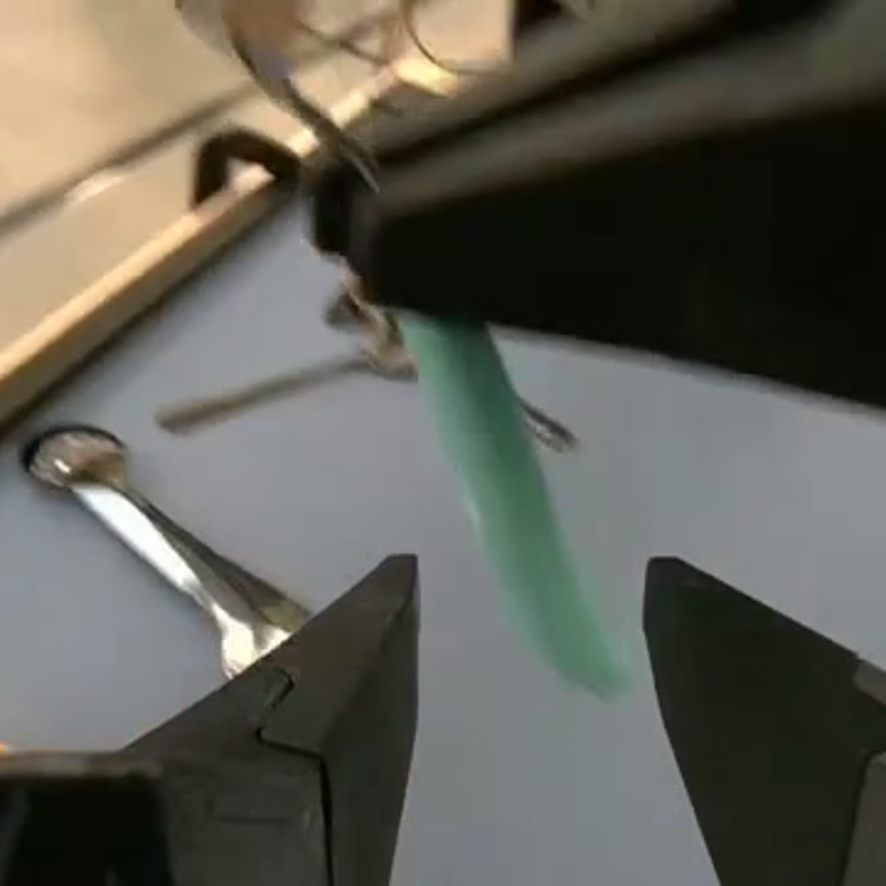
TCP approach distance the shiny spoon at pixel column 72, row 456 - 241 mm.
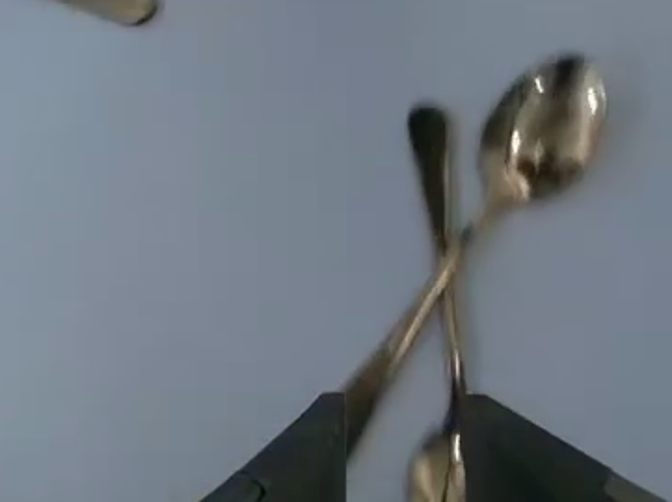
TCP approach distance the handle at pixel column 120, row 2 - 176 mm.
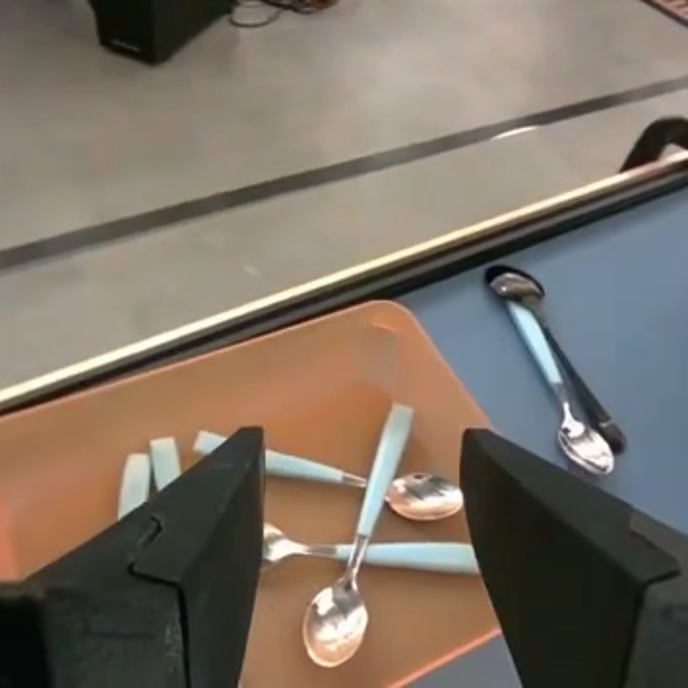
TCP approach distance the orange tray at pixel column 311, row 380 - 273 mm.
